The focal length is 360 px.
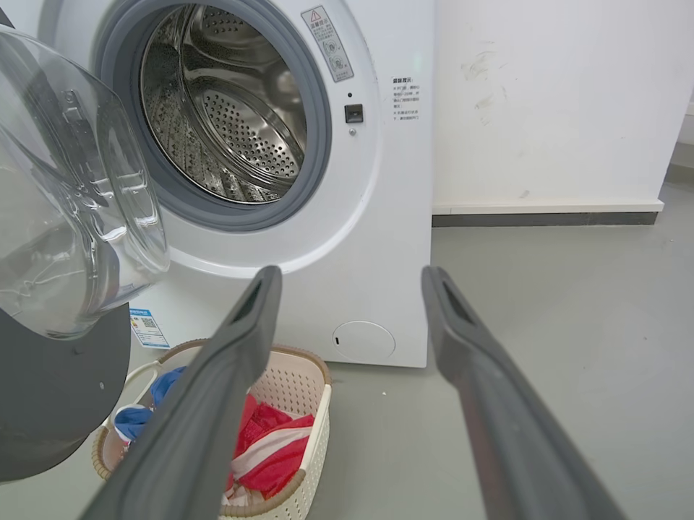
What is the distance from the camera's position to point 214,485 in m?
0.07

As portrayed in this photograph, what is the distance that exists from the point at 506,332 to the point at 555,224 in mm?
506

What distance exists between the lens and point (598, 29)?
802mm

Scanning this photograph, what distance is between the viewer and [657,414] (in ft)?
1.89

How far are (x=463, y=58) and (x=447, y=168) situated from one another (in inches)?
11.27

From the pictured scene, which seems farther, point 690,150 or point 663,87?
point 690,150

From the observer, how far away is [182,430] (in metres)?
0.06

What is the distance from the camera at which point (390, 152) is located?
445 millimetres

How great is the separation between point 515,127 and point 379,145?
68.5cm

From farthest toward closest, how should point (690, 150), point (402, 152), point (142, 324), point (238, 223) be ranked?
point (690, 150)
point (142, 324)
point (238, 223)
point (402, 152)

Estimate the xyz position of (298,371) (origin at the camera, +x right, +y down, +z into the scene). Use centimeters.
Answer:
(-8.0, 18.2, 58.5)

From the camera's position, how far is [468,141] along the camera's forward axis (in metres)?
1.00

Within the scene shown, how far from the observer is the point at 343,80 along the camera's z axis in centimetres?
42.6

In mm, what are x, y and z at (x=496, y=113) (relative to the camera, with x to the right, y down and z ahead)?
(395, -390, 944)

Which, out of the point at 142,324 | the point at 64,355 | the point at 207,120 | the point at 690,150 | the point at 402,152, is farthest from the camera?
the point at 690,150

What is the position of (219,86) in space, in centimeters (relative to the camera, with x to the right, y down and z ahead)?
(-29.5, -40.2, 81.5)

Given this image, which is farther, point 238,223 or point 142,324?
point 142,324

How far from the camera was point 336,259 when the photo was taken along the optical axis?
0.55 meters

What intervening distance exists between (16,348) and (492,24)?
1035 millimetres

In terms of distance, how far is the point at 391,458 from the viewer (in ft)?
1.86

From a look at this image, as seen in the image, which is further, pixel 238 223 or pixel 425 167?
pixel 238 223

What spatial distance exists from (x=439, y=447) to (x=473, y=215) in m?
0.74

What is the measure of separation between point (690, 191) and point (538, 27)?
2.756 ft
